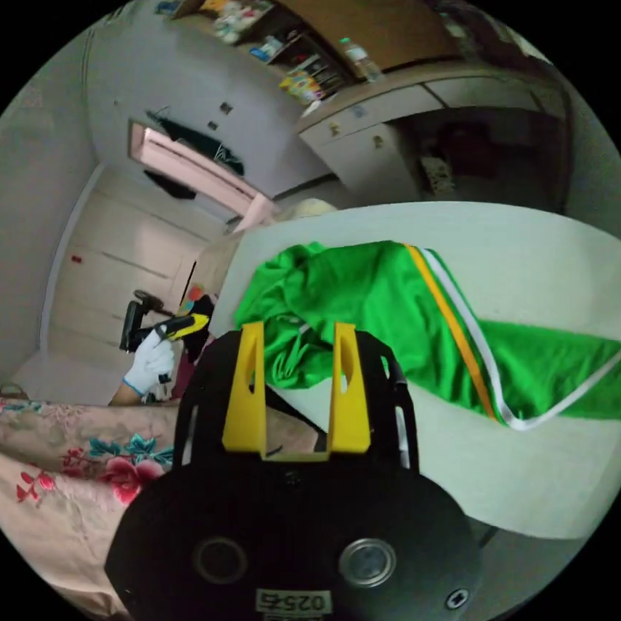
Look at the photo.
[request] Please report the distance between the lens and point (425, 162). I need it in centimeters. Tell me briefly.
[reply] The depth of point (425, 162) is 87.4 centimeters.
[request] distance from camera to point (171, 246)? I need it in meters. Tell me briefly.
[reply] The camera sees point (171, 246) at a depth of 2.774 meters.
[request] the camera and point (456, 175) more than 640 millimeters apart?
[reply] Yes.
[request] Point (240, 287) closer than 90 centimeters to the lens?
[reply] Yes.
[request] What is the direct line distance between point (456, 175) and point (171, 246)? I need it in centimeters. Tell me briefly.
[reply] Point (456, 175) and point (171, 246) are 366.5 centimeters apart.
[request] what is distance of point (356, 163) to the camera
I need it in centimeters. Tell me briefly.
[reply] The camera is separated from point (356, 163) by 91.8 centimeters.
